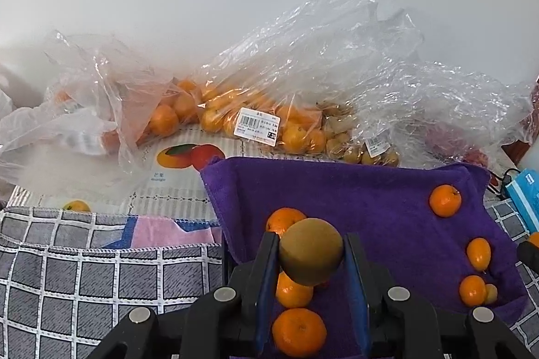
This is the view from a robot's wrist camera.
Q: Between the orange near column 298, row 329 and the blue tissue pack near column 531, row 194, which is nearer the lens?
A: the orange
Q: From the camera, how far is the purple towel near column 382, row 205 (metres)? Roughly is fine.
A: roughly 0.33 metres
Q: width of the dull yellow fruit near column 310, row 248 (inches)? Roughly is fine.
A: roughly 1 inch
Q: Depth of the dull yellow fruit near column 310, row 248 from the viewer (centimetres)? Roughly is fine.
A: roughly 11 centimetres
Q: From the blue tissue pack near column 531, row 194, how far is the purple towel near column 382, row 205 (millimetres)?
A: roughly 279 millimetres
